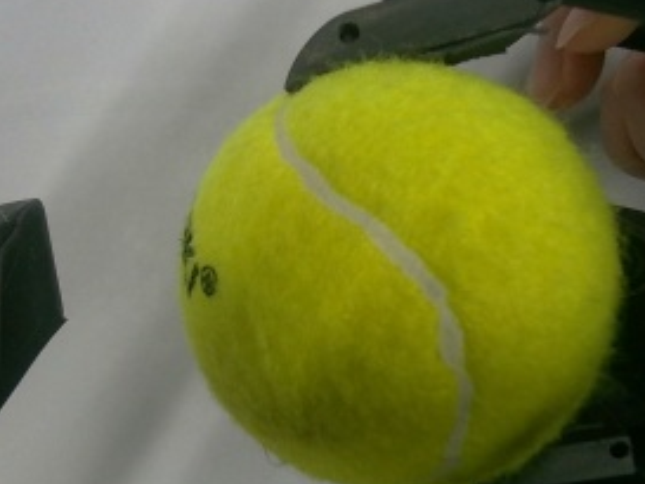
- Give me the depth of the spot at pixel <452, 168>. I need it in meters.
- 0.062 meters
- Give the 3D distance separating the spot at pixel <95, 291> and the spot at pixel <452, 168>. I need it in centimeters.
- 12.7 centimeters
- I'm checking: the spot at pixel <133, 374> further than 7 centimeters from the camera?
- yes
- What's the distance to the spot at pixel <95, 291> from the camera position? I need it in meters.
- 0.153 meters
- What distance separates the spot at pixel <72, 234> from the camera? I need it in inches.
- 5.9 inches
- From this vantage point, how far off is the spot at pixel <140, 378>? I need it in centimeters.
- 16.1 centimeters
